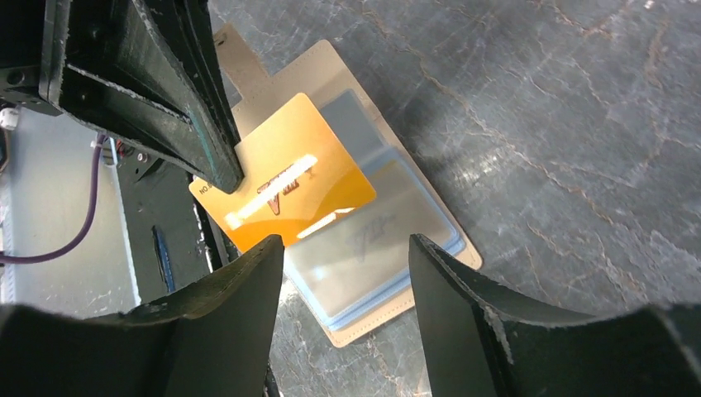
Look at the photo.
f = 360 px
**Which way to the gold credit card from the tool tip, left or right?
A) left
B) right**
A

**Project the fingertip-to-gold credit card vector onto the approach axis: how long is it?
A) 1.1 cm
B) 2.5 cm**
B

